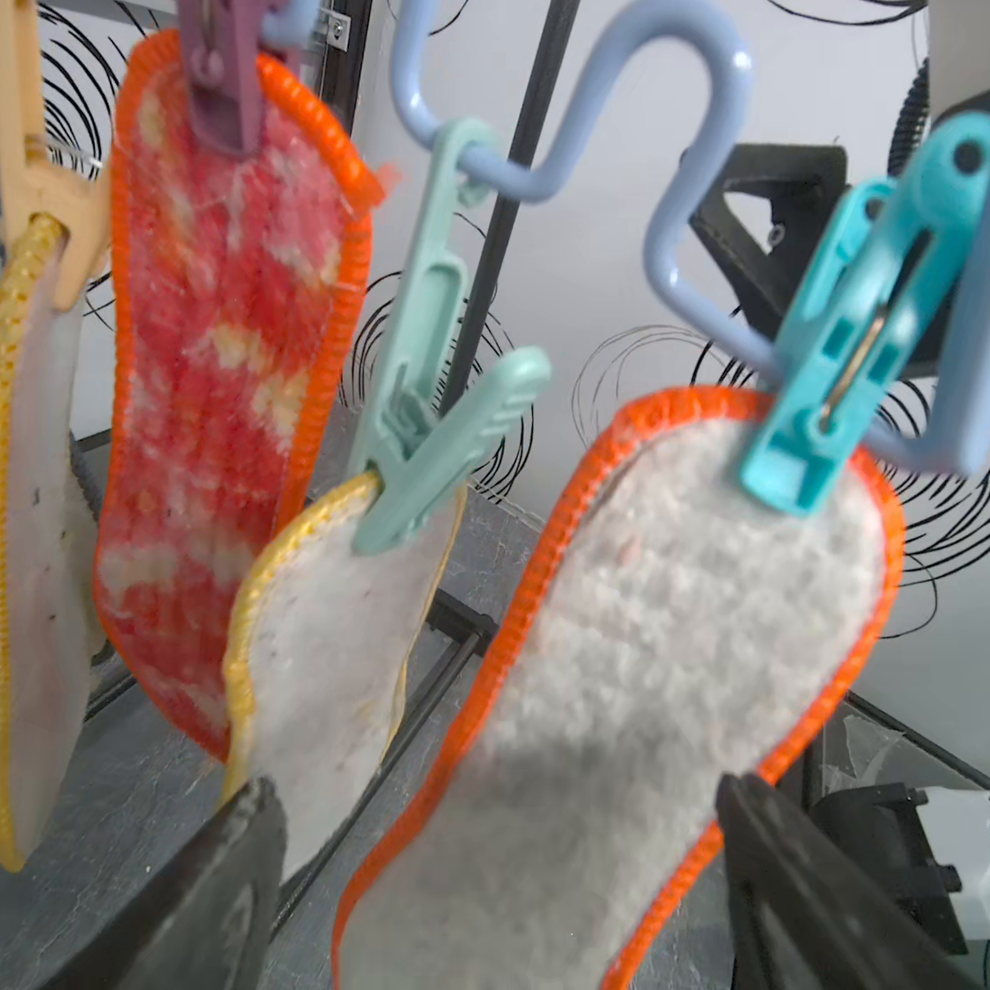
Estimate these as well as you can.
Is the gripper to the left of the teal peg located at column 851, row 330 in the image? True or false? True
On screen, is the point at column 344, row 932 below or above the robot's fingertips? Below
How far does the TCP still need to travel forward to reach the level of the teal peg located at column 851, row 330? ~0.9 inches
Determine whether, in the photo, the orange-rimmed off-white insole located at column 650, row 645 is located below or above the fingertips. Above
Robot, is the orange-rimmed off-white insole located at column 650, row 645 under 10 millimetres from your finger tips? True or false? False
